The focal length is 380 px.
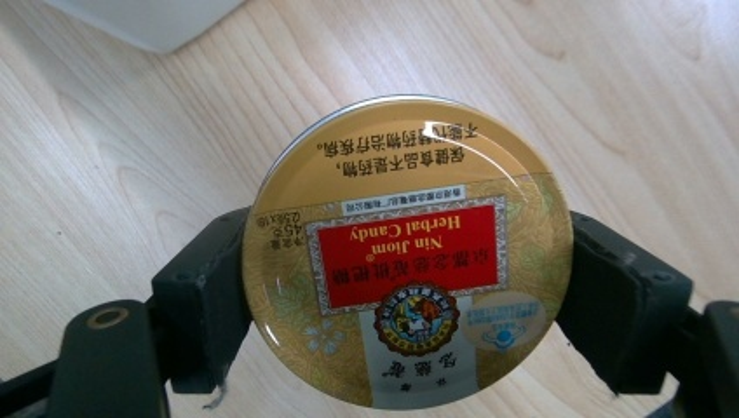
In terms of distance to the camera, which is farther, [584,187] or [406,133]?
[584,187]

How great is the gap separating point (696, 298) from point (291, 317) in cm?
26.0

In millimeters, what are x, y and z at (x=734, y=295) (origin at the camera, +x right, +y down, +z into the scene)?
(220, 52, 227)

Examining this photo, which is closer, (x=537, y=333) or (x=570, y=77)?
(x=537, y=333)

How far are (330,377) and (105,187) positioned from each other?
6.96 inches

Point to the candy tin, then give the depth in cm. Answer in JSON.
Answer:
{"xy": [406, 253], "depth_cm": 7.5}

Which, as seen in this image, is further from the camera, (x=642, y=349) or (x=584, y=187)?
(x=584, y=187)

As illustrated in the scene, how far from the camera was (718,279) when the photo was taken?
224 mm

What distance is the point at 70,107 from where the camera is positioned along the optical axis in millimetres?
187

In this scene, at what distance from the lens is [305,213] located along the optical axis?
0.072m

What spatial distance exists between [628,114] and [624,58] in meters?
0.030

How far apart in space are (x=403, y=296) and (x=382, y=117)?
0.117 feet

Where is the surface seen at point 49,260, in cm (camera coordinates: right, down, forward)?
(-16.7, 2.7, 19.6)

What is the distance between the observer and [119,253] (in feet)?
0.651

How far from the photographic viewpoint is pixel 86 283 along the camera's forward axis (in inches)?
7.84

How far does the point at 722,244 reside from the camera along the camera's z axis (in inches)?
8.72

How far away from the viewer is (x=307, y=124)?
196 mm

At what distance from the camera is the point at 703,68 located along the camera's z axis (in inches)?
8.15
